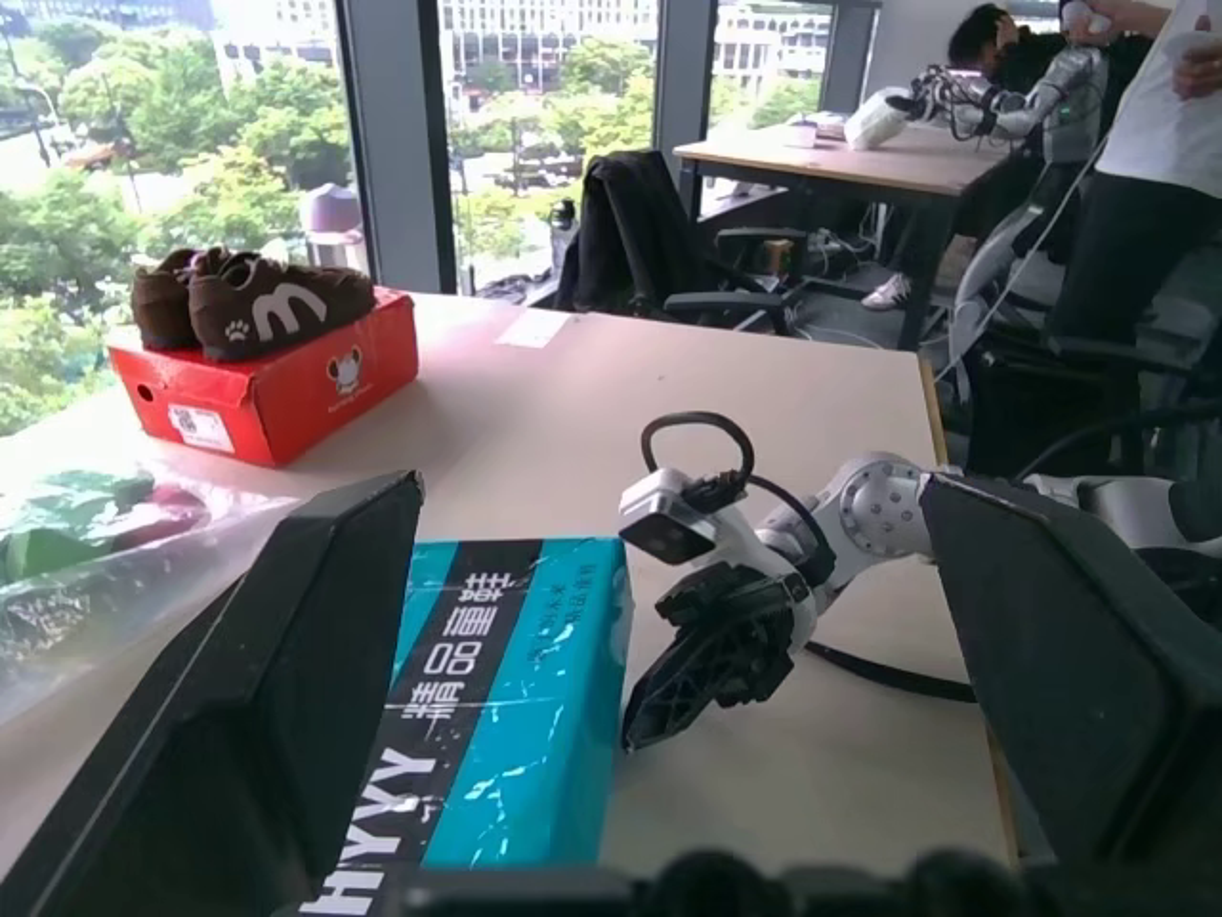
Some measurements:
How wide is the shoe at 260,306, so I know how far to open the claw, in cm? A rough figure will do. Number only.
6
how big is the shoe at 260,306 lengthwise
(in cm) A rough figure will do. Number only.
13
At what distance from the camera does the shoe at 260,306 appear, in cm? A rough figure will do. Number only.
52
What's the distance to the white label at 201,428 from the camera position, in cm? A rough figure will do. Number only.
54
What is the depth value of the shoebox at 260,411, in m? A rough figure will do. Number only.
0.53
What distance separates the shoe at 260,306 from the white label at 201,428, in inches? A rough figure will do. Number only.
4
